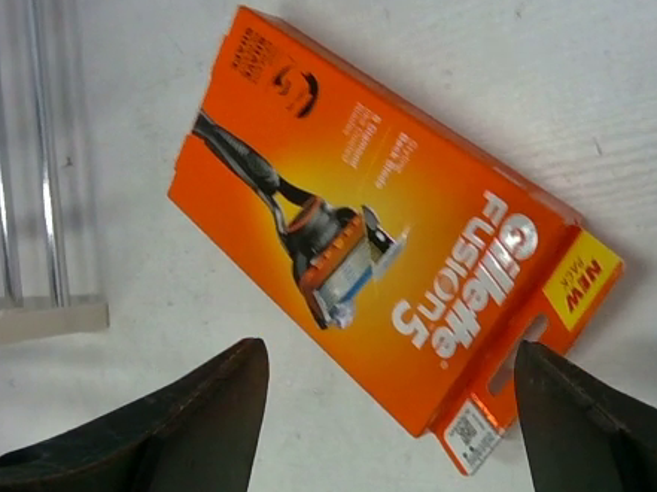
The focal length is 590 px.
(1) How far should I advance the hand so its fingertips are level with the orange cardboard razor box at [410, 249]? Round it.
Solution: around 6 cm
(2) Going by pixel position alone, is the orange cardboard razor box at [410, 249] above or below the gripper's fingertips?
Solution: above
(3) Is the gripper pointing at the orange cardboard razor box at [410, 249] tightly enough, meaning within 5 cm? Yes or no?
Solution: yes
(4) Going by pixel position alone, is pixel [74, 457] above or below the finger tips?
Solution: below
